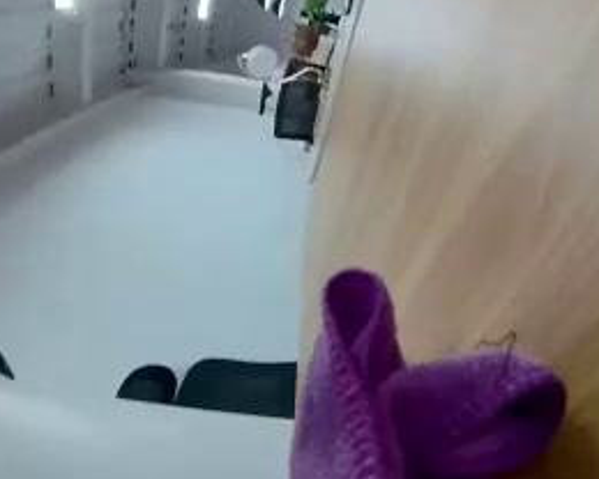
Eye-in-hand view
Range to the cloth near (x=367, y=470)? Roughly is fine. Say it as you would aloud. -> Six centimetres
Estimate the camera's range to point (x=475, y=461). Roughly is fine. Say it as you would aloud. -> Seven centimetres
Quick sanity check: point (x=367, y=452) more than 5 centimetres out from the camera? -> Yes
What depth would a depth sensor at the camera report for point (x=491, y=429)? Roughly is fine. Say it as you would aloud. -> Seven centimetres
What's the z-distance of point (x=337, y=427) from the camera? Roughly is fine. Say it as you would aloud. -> Seven centimetres
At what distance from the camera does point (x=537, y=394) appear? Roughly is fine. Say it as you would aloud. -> Seven centimetres
